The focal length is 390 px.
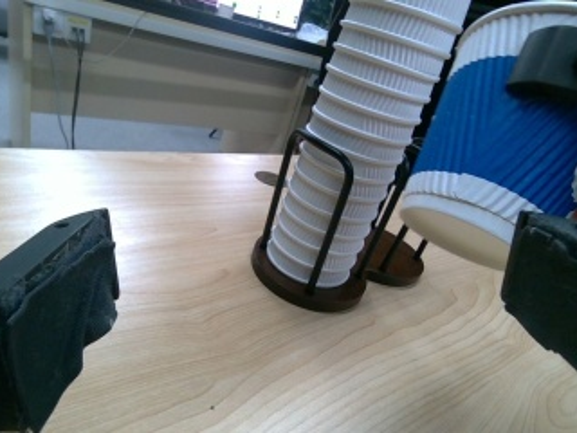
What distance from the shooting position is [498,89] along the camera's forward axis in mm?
153

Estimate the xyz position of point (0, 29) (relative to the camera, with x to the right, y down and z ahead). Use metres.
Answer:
(-2.038, -1.325, 2.630)

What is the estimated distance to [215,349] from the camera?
25.2 centimetres

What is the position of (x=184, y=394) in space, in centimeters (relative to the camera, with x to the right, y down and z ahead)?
(-5.9, 10.0, 21.6)

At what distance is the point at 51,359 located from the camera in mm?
64

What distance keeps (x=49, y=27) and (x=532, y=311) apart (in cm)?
152.0

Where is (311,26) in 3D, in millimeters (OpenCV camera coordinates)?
(120, -1040, 2132)

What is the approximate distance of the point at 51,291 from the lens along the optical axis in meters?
0.063

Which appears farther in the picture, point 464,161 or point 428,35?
point 428,35

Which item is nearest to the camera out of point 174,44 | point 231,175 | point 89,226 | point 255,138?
point 89,226

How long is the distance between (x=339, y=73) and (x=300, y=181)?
0.084 meters

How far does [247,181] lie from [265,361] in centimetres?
29.3

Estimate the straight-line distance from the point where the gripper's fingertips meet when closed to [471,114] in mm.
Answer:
92

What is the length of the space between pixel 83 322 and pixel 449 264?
0.467 m

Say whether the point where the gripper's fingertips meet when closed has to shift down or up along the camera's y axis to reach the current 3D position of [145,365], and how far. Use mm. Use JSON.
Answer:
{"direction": "down", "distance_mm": 81}

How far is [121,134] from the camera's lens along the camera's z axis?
224.9 centimetres

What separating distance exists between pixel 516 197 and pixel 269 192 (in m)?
0.376

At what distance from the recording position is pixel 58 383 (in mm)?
66

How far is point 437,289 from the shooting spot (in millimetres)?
413

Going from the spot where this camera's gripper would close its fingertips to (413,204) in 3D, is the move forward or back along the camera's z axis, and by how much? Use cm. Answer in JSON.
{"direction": "forward", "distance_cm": 4.8}

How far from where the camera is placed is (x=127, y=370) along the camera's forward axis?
217mm

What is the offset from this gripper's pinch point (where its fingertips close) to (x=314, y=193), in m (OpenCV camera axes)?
(0.015, -0.024, 0.185)

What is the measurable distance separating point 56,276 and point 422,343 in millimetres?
314

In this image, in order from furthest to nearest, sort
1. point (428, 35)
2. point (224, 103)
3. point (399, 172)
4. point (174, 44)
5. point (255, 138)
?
point (255, 138)
point (224, 103)
point (174, 44)
point (399, 172)
point (428, 35)

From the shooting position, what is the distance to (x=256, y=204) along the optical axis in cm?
45.6

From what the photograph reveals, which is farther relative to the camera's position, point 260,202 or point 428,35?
point 260,202

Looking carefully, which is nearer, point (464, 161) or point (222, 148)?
point (464, 161)
